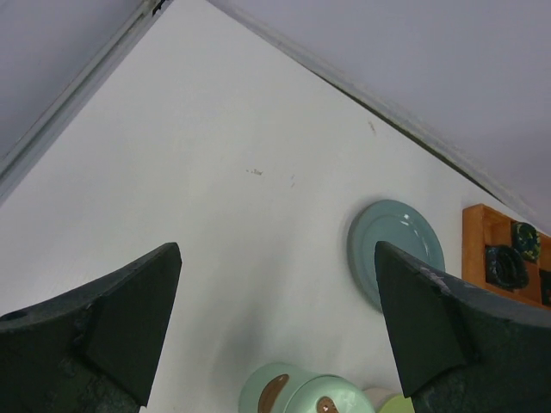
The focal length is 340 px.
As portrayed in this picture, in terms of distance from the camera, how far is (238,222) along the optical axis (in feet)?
1.715

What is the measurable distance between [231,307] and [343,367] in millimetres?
204

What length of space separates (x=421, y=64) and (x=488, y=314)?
0.659 meters

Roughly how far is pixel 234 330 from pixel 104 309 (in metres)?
0.415

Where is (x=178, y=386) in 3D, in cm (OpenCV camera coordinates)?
(-13.0, 23.0, 42.3)

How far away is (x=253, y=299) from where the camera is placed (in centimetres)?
49.7

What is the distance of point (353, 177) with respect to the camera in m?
0.646

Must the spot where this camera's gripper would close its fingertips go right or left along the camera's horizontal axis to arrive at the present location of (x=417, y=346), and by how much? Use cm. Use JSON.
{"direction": "right", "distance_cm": 4.4}

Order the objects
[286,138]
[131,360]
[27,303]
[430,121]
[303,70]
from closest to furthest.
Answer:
[131,360], [27,303], [286,138], [303,70], [430,121]

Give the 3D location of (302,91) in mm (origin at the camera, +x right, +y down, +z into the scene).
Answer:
(43, -224, 659)

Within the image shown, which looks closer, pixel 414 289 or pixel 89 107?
pixel 414 289

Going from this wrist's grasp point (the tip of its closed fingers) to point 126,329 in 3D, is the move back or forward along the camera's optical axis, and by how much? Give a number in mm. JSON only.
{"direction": "back", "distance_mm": 51}

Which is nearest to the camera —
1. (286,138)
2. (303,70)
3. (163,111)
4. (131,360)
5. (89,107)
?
(131,360)

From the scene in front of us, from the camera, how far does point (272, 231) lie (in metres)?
0.542

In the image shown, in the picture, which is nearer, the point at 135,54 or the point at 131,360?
the point at 131,360

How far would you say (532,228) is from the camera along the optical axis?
734mm

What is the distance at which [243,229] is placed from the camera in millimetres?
523

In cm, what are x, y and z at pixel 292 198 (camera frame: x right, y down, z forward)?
(2.0, -1.3, 57.6)

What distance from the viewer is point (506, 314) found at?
0.071m

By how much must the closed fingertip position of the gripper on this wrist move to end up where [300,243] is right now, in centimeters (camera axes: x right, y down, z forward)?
(3.4, 4.4, 40.7)

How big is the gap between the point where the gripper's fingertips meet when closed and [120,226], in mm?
370

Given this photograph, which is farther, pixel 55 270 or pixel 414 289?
pixel 55 270

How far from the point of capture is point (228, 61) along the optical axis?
608 millimetres

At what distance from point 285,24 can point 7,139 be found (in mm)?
501

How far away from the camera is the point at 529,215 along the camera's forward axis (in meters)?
0.843

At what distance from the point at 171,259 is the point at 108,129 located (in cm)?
42.3

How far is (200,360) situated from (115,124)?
0.355m
